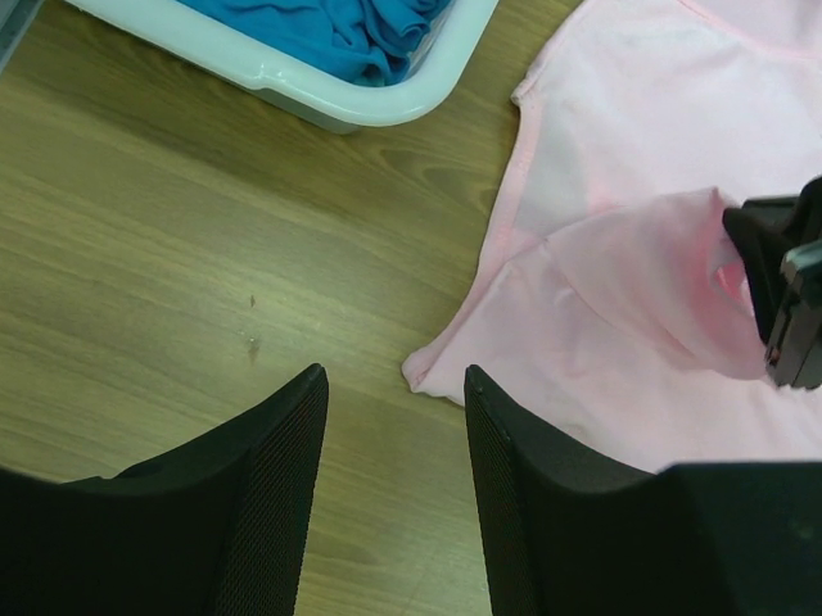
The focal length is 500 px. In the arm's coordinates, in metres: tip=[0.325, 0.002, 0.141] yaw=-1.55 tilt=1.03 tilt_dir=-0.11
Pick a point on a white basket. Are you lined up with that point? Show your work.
White basket: pixel (338, 105)
Going straight down, the gripper lands at: (355, 380)
Error right in the picture ~ -0.017 m
Error up in the picture ~ 0.096 m
Picture right, in the arm's axes = (cos(yaw), sin(yaw)) = (cos(-1.55), sin(-1.55)) = (0.021, -1.000)
Picture up, in the arm's axes = (-sin(yaw), cos(yaw)) = (1.000, 0.021)
Move = error right * picture right + error up * picture up = -0.017 * (0.021, -1.000) + 0.096 * (1.000, 0.021) = (0.096, 0.019) m
Target = tip + move = (0.325, 0.002) + (0.096, 0.019) = (0.421, 0.021) m
Length of the move = sqrt(0.096**2 + 0.019**2) = 0.098 m
Lined up (within 0.02 m)? 0.098 >= 0.02, so no
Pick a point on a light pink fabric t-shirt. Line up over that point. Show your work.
Light pink fabric t-shirt: pixel (606, 308)
Going straight down, the gripper lands at: (355, 380)
Error right in the picture ~ 0.146 m
Error up in the picture ~ 0.041 m
Picture right, in the arm's axes = (cos(yaw), sin(yaw)) = (cos(-1.55), sin(-1.55)) = (0.021, -1.000)
Picture up, in the arm's axes = (-sin(yaw), cos(yaw)) = (1.000, 0.021)
Move = error right * picture right + error up * picture up = 0.146 * (0.021, -1.000) + 0.041 * (1.000, 0.021) = (0.044, -0.145) m
Target = tip + move = (0.325, 0.002) + (0.044, -0.145) = (0.369, -0.143) m
Length of the move = sqrt(0.044**2 + (-0.145)**2) = 0.152 m
Lined up already (within 0.02 m)? 0.152 >= 0.02, so no
